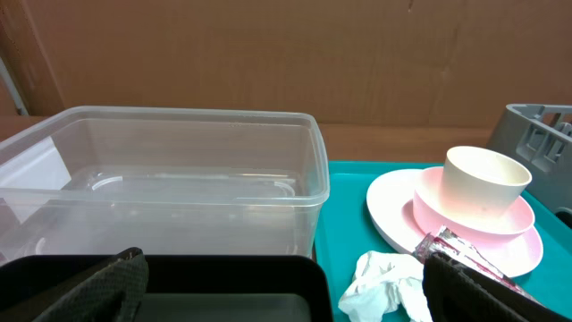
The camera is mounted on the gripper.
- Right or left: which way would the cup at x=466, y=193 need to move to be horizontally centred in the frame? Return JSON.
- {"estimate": "left"}
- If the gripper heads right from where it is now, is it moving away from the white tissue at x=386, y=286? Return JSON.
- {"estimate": false}
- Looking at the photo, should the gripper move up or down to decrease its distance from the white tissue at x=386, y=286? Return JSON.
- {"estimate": "down"}
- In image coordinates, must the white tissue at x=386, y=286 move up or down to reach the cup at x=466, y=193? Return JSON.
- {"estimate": "up"}
